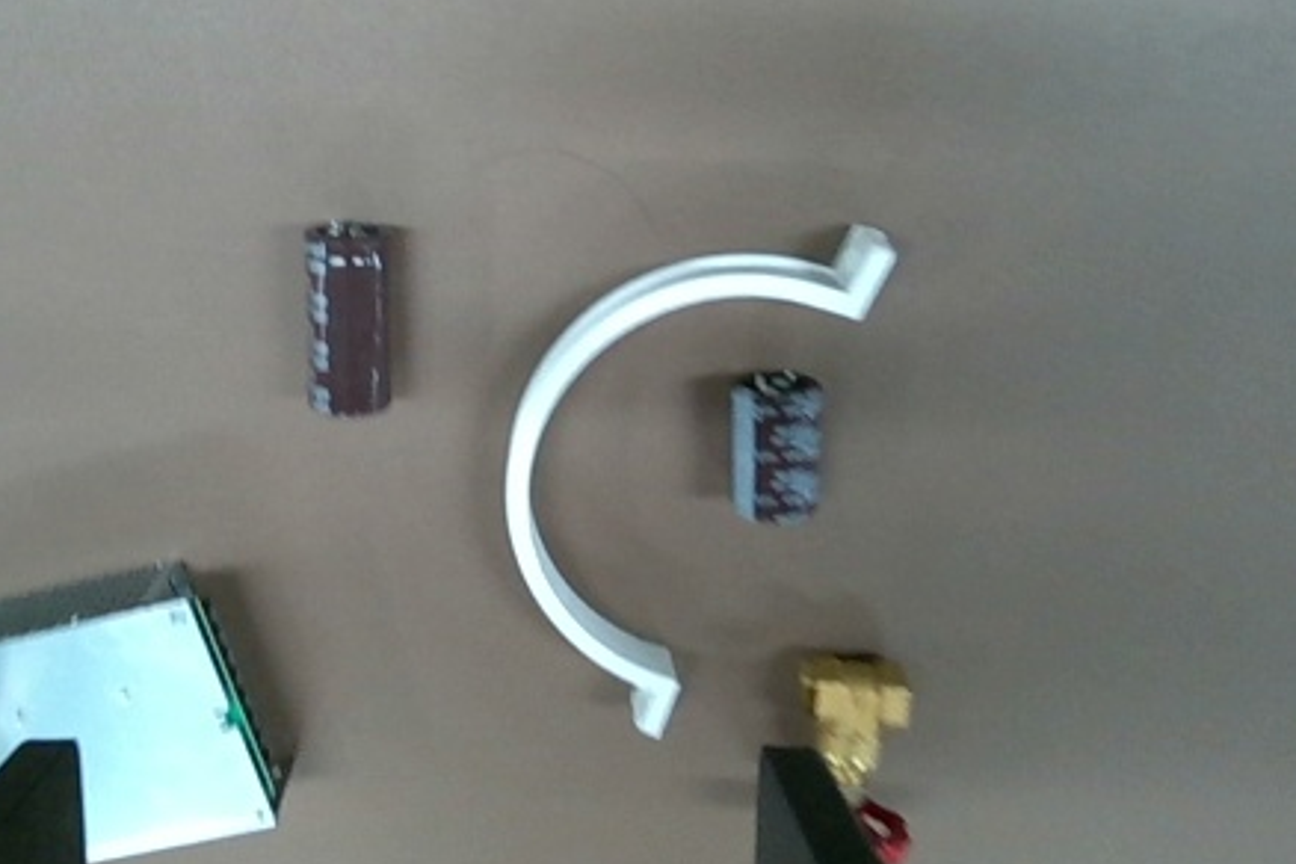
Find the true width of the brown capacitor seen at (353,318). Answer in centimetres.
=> 2.7cm wide.
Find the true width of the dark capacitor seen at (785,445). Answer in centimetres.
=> 3.2cm wide.
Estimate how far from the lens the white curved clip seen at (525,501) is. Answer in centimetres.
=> That's 40.0cm.
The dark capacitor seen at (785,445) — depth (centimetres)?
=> About 38.4cm.
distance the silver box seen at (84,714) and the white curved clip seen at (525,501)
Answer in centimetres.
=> Roughly 17.8cm.
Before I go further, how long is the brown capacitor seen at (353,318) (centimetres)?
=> Roughly 6.4cm.
